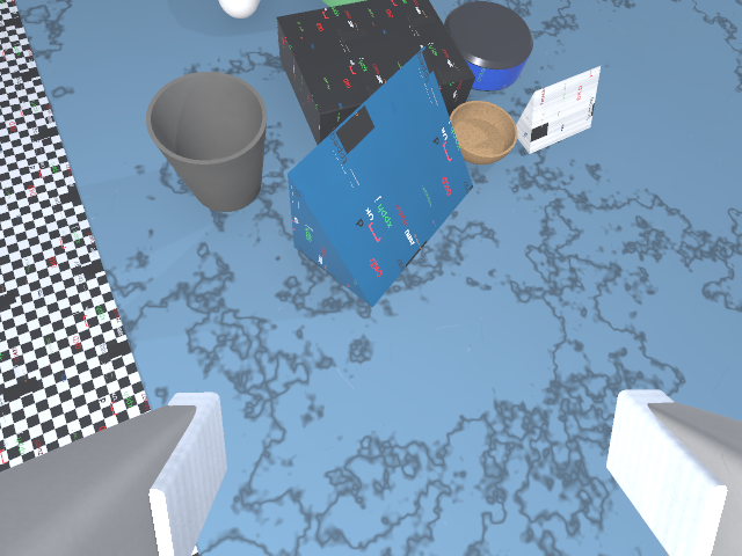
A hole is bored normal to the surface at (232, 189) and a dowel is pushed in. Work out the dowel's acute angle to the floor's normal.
about 82 deg

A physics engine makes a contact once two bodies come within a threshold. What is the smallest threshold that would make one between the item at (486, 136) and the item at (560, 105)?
about 1 centimetre

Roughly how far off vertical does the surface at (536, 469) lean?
about 90 deg

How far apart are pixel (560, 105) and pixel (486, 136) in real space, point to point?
about 7 centimetres

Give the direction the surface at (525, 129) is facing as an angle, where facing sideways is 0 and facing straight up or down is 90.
about 0 deg

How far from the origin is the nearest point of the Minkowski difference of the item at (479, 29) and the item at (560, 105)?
about 4 centimetres

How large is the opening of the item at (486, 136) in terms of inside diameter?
about 6 centimetres

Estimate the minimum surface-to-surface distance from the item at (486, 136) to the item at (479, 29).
about 3 centimetres

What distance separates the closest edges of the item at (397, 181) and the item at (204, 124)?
about 4 centimetres

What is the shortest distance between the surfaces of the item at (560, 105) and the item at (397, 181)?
about 7 centimetres

